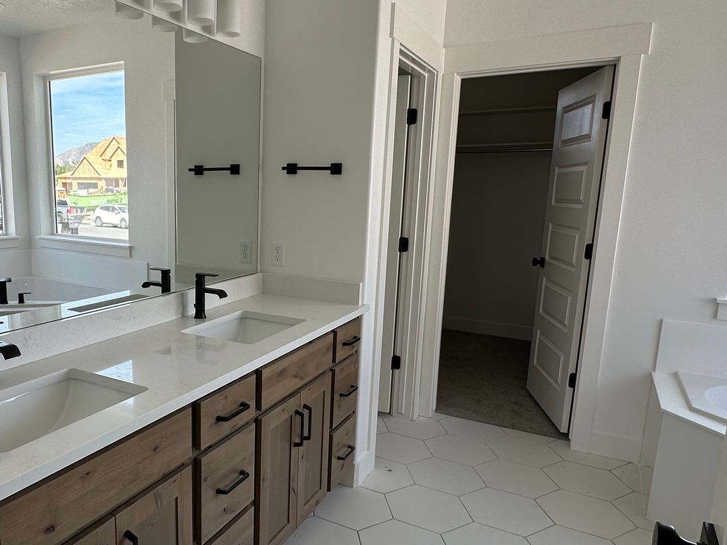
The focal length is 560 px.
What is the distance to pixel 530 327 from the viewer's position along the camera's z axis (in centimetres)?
564

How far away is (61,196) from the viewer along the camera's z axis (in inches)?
65.4

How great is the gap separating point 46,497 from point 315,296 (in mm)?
1755

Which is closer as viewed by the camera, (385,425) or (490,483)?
(490,483)

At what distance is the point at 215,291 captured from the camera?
2.21 metres

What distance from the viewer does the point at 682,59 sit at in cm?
309

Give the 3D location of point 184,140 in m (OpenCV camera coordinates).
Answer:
(-0.73, -0.53, 2.18)

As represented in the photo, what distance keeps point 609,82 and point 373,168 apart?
144 cm

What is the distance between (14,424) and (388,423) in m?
2.53

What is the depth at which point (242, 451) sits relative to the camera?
169cm

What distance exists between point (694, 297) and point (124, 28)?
2911mm

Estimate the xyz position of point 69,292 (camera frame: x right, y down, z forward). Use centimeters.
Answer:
(-96, 6, 168)

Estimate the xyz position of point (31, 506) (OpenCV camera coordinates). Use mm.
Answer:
(-623, 442, 936)

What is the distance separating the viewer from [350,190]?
8.36 feet

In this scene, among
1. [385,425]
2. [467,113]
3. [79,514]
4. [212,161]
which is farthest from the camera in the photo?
[467,113]

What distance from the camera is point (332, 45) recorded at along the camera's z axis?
2513mm

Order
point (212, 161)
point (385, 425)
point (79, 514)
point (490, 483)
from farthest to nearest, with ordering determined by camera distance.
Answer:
point (385, 425) → point (490, 483) → point (212, 161) → point (79, 514)

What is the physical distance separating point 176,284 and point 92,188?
537 millimetres

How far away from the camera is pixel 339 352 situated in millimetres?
2399

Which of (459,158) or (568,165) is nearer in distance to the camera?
(568,165)

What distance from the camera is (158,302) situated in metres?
2.04

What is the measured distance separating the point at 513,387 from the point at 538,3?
2.47 metres
